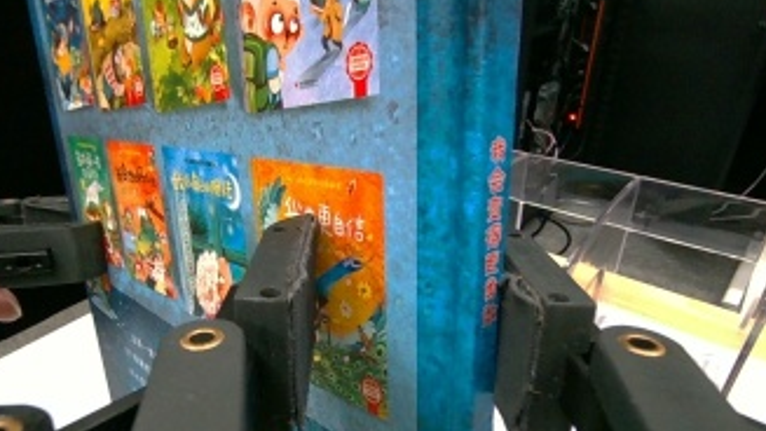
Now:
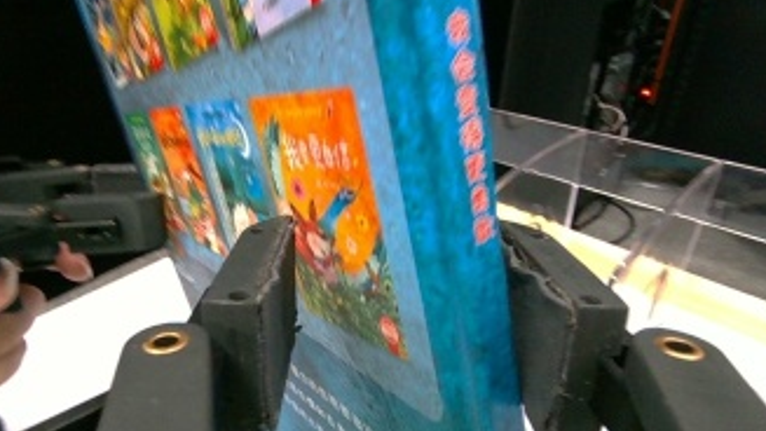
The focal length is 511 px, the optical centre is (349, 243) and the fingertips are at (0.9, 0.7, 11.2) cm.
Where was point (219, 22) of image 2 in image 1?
[234, 83]
